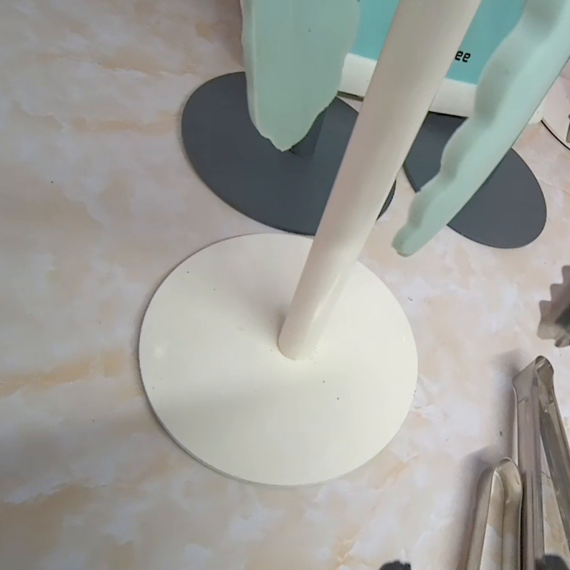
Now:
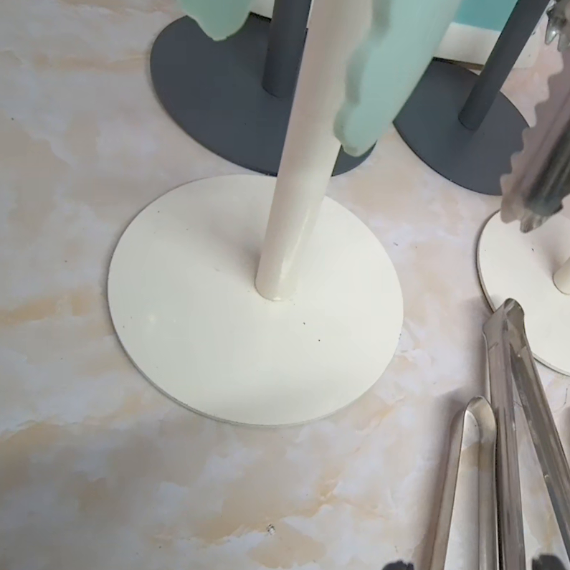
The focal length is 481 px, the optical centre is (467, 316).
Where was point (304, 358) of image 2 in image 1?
[323, 416]
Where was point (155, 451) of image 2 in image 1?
[181, 512]
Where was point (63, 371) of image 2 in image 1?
[95, 433]
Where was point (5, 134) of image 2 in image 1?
[45, 197]
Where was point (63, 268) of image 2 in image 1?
[97, 329]
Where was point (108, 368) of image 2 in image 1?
[138, 429]
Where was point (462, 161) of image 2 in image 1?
[474, 215]
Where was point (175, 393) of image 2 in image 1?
[201, 454]
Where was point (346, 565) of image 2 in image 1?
out of view
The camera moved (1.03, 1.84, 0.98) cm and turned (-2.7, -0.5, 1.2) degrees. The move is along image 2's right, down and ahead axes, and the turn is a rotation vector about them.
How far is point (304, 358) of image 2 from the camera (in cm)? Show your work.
Same point in image 1: (323, 416)
Lens distortion: small, but non-square pixels can throw off triangulation
Depth by eye ≈ 23.6 cm
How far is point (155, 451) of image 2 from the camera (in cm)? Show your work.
Same point in image 1: (181, 512)
Lens distortion: small, but non-square pixels can throw off triangulation
Depth by eye ≈ 19.3 cm
